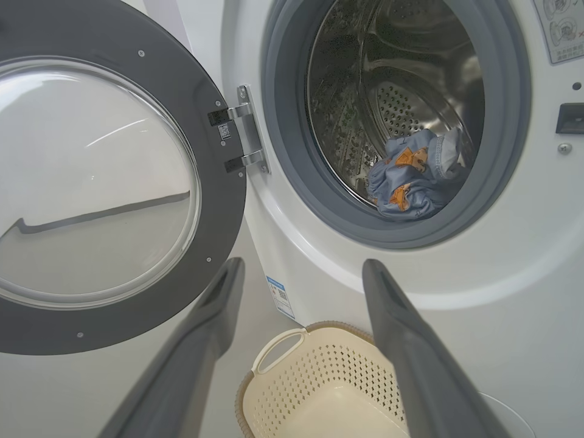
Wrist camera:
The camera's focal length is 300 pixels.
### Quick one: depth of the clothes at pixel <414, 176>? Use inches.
15.7

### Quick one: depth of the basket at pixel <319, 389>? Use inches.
21.4

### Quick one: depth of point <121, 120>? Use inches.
16.3

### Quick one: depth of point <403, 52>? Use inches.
24.4

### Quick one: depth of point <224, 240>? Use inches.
20.8

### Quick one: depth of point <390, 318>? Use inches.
3.0

